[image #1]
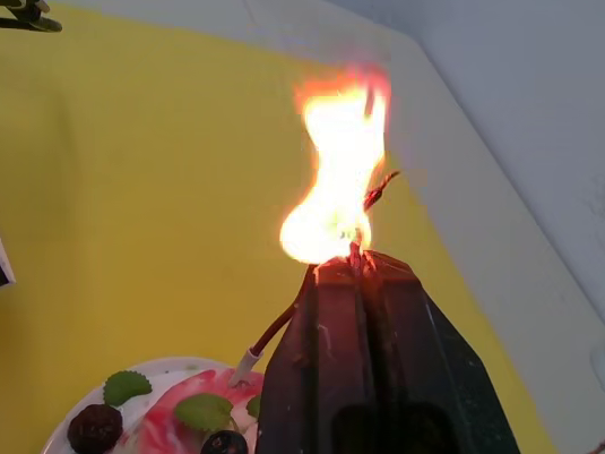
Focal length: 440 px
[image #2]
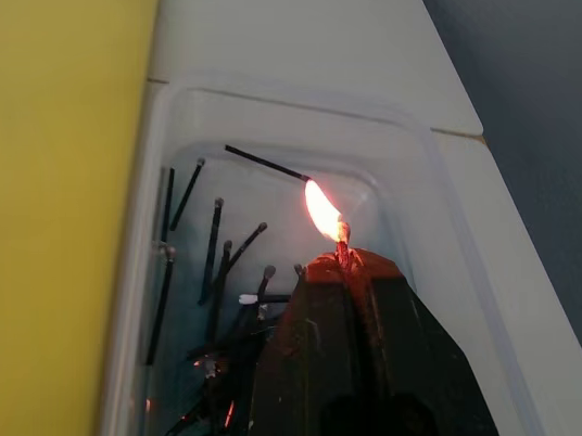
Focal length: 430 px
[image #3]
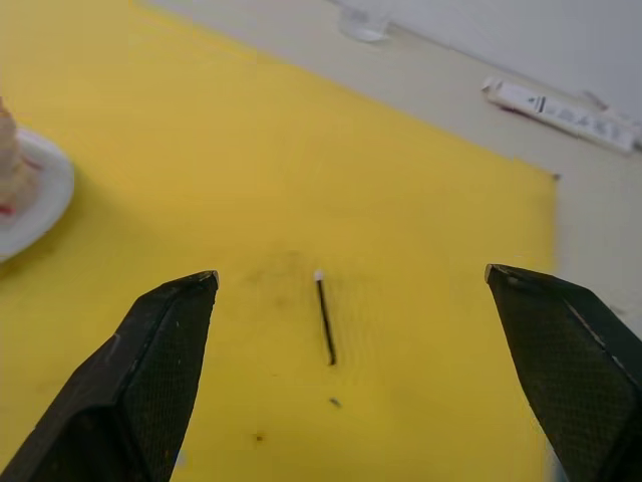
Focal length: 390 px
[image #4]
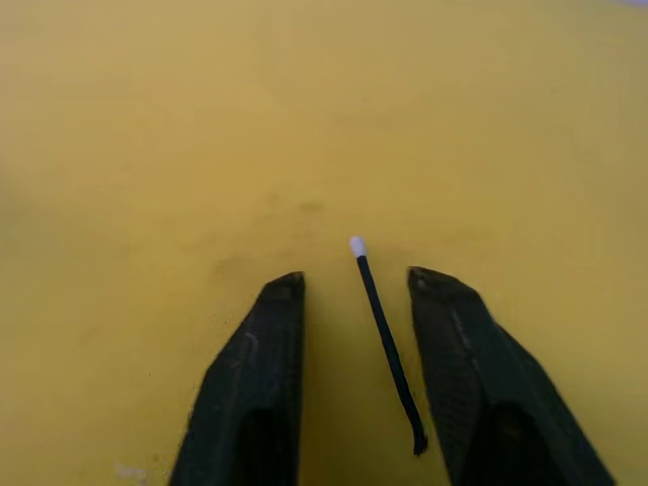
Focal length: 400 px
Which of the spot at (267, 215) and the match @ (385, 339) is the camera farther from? the spot at (267, 215)
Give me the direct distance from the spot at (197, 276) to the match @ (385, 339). ~5.0cm
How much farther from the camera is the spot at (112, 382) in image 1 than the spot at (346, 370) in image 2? 12.6cm
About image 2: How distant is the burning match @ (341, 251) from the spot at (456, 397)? ~3.8cm
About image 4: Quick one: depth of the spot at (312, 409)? ~8.6cm
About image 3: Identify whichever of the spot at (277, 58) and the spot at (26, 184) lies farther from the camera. the spot at (277, 58)
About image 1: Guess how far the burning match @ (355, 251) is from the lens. ~9.4cm
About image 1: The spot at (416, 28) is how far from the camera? ~72.7cm
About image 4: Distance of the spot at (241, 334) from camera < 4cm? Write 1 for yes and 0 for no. 0
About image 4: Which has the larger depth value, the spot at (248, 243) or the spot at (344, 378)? the spot at (248, 243)
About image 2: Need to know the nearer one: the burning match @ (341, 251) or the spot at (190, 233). the burning match @ (341, 251)
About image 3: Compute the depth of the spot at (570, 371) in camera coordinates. ~6.9cm
